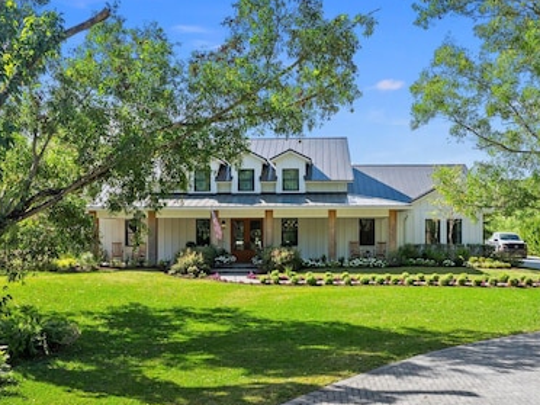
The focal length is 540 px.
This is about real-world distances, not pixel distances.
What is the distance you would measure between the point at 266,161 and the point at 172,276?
29.0ft

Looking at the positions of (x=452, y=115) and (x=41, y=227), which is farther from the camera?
(x=452, y=115)

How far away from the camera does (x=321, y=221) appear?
2834 cm

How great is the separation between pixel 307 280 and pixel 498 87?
9449 millimetres

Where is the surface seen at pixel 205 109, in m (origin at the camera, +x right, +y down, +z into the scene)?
(-1.47, -2.13, 12.76)

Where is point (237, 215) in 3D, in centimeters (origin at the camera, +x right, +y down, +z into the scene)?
(-158, 67, 2702)

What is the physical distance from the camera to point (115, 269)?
24.9 meters

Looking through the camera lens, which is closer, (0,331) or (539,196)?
(0,331)

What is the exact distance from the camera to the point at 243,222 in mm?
27893

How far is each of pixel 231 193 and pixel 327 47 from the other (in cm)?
1676

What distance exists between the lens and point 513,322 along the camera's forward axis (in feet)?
40.3

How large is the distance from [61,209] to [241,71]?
18.4 ft

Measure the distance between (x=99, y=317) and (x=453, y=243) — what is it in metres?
20.4

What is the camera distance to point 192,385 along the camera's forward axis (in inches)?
308

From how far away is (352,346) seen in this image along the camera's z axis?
404 inches

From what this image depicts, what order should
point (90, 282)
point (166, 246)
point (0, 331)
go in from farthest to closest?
point (166, 246)
point (90, 282)
point (0, 331)

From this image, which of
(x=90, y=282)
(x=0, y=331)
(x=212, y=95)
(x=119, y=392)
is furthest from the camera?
(x=90, y=282)

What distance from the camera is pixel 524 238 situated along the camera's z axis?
3649 cm

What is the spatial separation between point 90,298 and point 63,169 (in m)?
5.16

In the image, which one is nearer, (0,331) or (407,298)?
(0,331)

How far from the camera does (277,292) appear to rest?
725 inches

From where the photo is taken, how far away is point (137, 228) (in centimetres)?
1340

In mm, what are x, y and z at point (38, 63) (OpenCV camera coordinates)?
(-4263, -2562, 10466)
